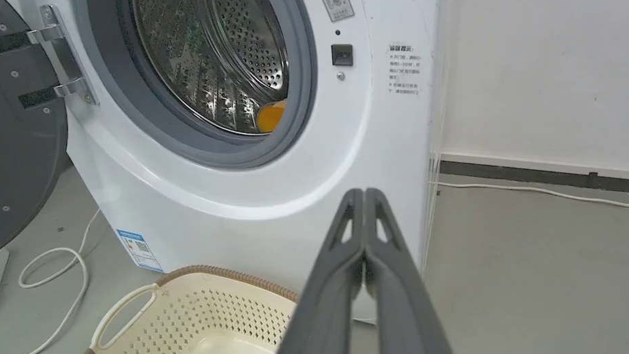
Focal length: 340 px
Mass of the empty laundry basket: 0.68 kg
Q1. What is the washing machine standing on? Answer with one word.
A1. Floor

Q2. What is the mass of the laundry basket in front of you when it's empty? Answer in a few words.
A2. 0.68 kg

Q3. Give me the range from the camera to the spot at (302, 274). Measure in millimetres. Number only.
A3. 554

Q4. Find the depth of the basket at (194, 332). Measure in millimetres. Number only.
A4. 618

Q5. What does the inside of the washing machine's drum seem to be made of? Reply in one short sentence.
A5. It seems to be made of shiny metal.

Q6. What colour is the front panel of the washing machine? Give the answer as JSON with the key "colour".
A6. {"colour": "white"}

